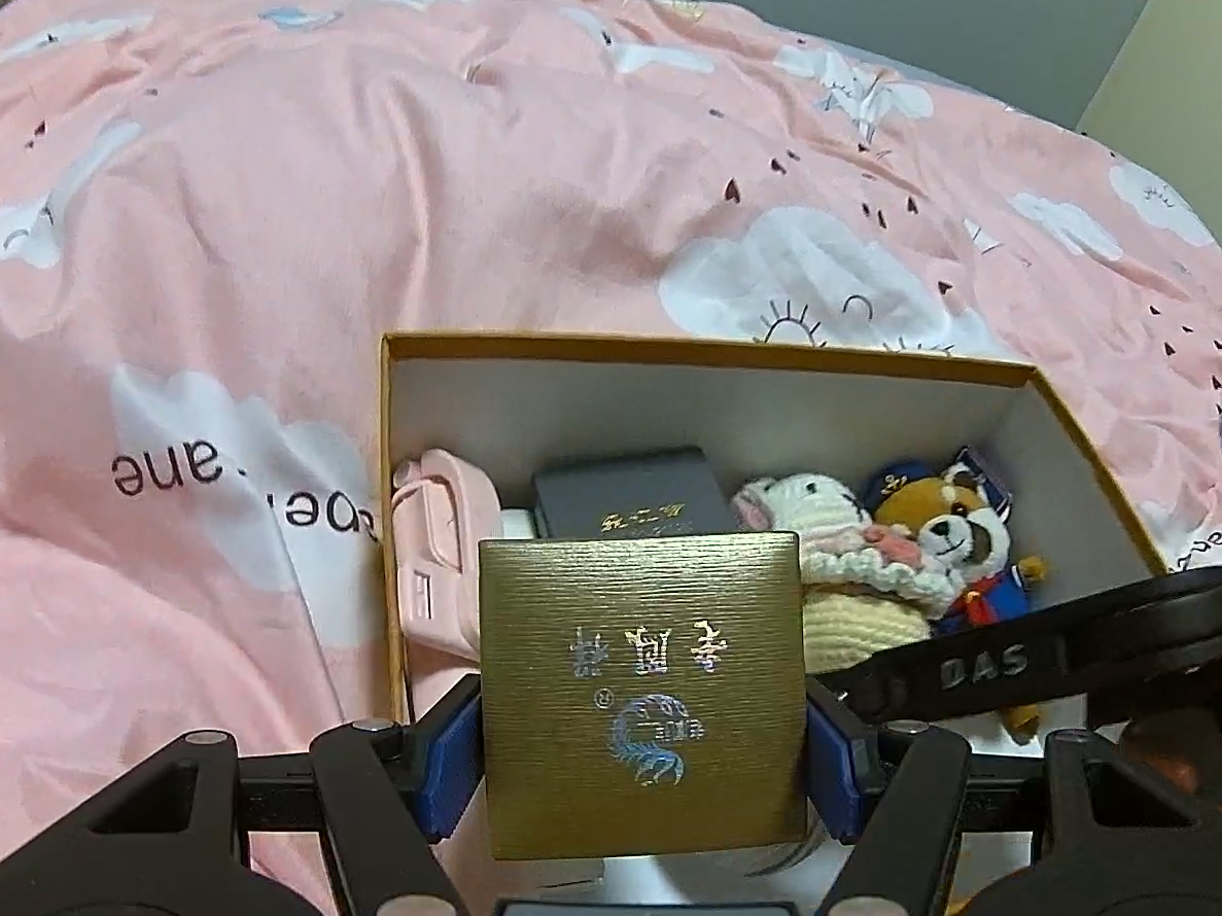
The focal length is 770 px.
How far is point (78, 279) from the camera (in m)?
0.23
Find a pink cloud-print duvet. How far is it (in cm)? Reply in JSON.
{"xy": [281, 233], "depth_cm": 30.4}
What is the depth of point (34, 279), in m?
0.23
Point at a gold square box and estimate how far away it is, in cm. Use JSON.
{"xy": [641, 693], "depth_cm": 12.3}
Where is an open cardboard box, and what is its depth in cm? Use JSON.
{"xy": [702, 352], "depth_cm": 28.2}
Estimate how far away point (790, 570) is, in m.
0.13
